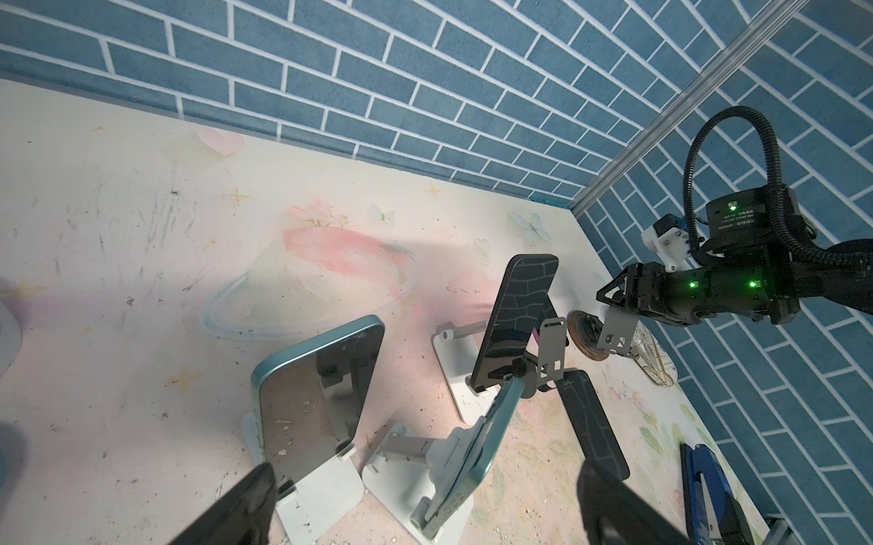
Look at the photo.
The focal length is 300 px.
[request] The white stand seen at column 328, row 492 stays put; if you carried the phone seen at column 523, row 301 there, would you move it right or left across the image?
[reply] Left.
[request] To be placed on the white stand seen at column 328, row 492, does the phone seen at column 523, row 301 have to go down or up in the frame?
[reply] Down.
